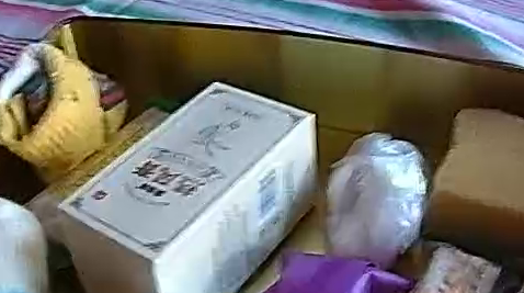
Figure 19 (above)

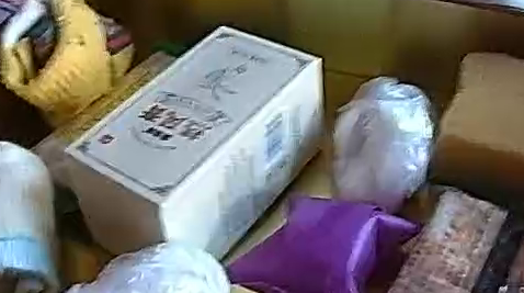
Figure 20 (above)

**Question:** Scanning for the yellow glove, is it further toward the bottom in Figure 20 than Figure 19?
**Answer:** No

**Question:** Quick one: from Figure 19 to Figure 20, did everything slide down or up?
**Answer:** Up

